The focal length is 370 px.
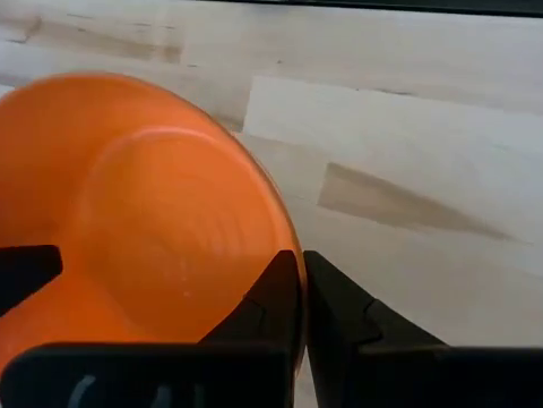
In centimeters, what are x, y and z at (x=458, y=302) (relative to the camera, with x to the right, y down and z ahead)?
(11.4, 6.0, 22.2)

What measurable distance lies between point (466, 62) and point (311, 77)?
0.318ft

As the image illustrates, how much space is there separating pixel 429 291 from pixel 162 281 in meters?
0.17

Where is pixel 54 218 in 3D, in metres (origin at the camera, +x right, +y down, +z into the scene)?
(-0.086, 0.006, 0.144)

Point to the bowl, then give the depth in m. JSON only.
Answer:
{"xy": [195, 244], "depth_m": 0.135}

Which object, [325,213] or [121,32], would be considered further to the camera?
[121,32]

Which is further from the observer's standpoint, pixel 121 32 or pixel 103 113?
pixel 121 32

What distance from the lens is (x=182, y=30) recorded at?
29.9 centimetres

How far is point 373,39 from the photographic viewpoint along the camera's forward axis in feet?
0.79

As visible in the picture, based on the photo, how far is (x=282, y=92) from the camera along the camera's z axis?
0.871 feet

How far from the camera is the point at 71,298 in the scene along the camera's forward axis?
14.5 cm

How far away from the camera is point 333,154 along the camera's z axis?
25.2 cm

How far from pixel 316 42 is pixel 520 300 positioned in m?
0.21

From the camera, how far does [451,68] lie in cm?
22.2

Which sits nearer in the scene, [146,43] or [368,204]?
[368,204]

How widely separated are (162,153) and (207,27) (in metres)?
0.20

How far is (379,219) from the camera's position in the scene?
9.44 inches

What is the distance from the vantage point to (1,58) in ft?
1.28
